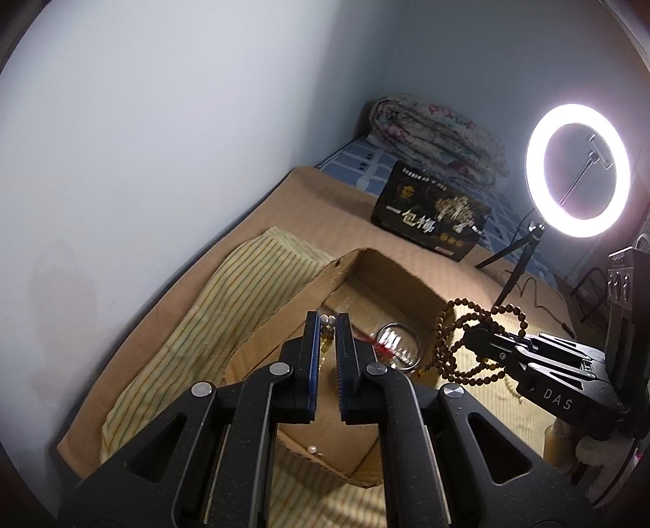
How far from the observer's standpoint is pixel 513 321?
1.335 feet

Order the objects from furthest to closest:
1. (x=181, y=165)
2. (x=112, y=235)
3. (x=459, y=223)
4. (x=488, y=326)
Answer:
1. (x=459, y=223)
2. (x=181, y=165)
3. (x=112, y=235)
4. (x=488, y=326)

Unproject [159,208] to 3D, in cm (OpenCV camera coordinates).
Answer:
(-18.8, -5.3, 23.6)

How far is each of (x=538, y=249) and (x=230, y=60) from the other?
1.266m

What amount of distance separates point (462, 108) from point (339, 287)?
1.344 m

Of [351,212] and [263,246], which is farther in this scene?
[351,212]

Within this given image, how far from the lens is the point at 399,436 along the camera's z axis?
46 millimetres

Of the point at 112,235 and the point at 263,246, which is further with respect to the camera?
the point at 263,246

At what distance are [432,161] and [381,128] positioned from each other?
0.285 m

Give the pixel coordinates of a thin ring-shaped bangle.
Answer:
(396,345)

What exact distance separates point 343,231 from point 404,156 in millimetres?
802

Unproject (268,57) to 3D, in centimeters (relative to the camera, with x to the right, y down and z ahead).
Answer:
(-8.2, -28.6, 27.0)

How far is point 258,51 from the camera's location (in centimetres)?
24.4

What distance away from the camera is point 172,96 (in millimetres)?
174

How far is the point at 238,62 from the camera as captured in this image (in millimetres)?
227

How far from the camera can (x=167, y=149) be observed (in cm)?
20.7

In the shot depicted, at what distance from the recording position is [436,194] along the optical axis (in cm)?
45.4

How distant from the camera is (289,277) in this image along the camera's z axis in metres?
0.345
